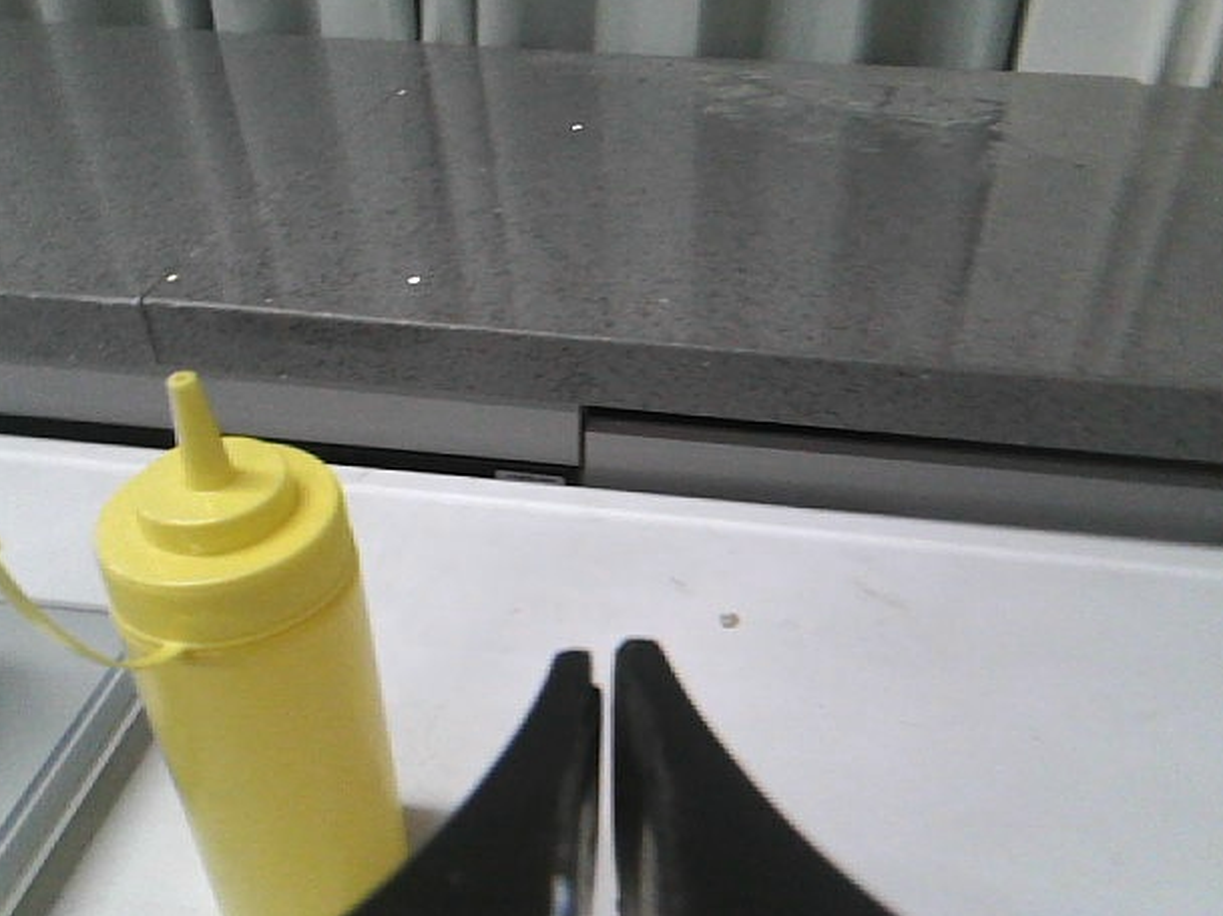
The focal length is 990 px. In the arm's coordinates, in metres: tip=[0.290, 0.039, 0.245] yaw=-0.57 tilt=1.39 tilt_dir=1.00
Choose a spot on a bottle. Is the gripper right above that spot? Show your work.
Bottle: at (229, 559)
Where the gripper would land: below the image
Error right in the image ≈ -0.093 m
Error up in the image ≈ 0.104 m
Image right, in the arm's axes = (cos(yaw), sin(yaw)) = (cos(-0.57), sin(-0.57)) = (0.842, -0.540)
Image up, in the arm's axes = (-sin(yaw), cos(yaw)) = (0.540, 0.842)
Move = error right × image right + error up × image up = -0.093 × (0.842, -0.540) + 0.104 × (0.540, 0.842) = (-0.022, 0.138) m
Target = tip + move = (0.290, 0.039) + (-0.022, 0.138) = (0.268, 0.177) m
Length of the move = √((-0.022)² + 0.138²) = 0.140 m
Lined up (within 0.02 m)? 0.140 ≥ 0.02, so no
